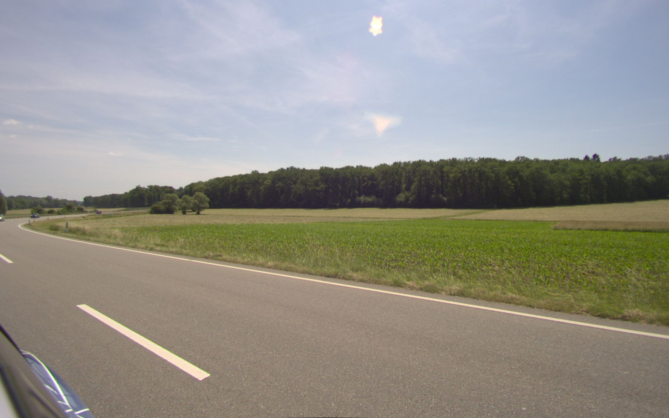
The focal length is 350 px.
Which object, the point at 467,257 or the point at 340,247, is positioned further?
the point at 340,247

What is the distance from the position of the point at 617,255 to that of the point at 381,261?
11879 mm

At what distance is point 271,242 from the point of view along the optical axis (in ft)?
93.9

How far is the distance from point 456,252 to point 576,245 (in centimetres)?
1032

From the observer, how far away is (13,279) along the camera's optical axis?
8.27 metres

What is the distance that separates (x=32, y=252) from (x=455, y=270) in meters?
17.7

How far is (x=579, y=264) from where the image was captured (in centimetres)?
1535

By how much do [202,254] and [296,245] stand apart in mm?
14152

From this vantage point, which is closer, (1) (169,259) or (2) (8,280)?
(2) (8,280)

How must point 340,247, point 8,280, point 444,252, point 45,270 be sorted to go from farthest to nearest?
point 340,247 > point 444,252 > point 45,270 > point 8,280

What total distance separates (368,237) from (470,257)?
14549 millimetres

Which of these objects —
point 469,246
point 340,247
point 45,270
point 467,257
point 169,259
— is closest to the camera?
point 45,270

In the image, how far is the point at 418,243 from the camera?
2457 cm

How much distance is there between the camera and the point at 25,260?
12.1 metres

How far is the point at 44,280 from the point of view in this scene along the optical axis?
8121 millimetres

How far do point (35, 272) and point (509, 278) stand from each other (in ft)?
48.2

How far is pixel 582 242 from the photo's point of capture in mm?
25188

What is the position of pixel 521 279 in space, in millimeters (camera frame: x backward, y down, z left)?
(-13460, 2699, -7434)

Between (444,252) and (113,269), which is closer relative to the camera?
(113,269)

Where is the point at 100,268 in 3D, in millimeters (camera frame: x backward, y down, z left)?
(-9813, 1675, 6459)

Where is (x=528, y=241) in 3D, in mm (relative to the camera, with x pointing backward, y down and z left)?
(-26084, 2449, -14964)

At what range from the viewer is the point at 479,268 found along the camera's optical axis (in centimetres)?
1508

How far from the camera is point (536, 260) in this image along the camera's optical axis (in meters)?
16.6
